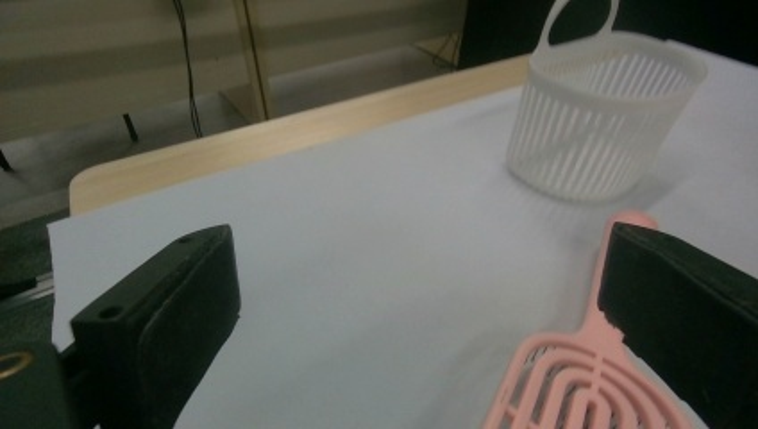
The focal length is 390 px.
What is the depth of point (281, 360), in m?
0.207
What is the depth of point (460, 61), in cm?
148.1
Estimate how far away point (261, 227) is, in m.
0.277
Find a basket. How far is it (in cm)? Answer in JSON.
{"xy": [603, 126], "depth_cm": 25.3}
